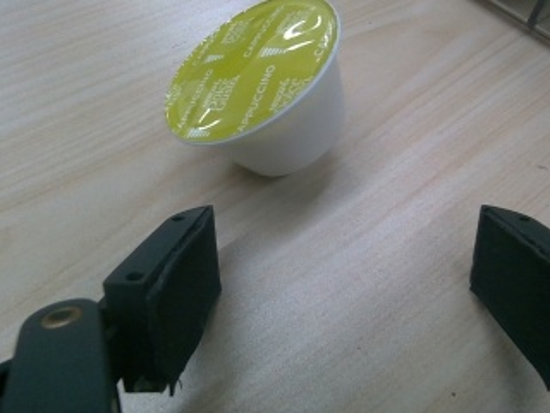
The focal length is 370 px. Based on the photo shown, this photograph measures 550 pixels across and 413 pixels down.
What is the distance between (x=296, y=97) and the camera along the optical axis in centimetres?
9.1

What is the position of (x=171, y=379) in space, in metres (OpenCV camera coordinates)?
(-0.019, 0.032, 0.071)

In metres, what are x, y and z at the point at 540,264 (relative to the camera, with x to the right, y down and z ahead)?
(0.049, 0.011, 0.064)

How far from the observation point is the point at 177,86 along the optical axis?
0.374 feet

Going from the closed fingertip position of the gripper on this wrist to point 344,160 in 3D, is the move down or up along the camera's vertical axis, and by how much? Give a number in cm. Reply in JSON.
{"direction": "up", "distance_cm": 2.3}

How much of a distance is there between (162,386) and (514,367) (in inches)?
3.37

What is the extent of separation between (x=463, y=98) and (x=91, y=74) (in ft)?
0.482

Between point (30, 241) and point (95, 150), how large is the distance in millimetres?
36

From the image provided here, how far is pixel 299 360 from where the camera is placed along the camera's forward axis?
0.097m

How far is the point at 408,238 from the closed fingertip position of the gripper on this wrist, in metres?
0.021

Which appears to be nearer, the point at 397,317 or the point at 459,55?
the point at 397,317

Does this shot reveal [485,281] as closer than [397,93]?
Yes

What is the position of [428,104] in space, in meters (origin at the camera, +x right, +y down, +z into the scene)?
(0.058, -0.039, 0.136)

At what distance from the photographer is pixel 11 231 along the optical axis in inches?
4.88

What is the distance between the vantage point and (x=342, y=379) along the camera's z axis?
0.094 metres

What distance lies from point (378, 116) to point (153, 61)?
0.095 meters

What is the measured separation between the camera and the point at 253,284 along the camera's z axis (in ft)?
0.355

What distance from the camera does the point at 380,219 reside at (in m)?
0.115

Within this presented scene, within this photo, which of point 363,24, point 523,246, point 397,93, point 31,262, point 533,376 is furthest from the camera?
point 363,24

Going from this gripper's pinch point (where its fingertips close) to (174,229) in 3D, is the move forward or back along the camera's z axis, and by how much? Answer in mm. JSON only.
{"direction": "back", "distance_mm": 29}

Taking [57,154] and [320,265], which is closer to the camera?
[320,265]

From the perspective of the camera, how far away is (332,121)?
108 mm

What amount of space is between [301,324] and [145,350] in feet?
0.152

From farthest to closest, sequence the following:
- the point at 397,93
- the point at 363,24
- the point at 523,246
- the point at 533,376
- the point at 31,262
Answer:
the point at 363,24 → the point at 397,93 → the point at 31,262 → the point at 533,376 → the point at 523,246

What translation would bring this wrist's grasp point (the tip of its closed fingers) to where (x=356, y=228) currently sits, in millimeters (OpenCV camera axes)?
(5, -1, 2)

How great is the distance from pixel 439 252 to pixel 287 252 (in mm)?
45

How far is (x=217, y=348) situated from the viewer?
0.330ft
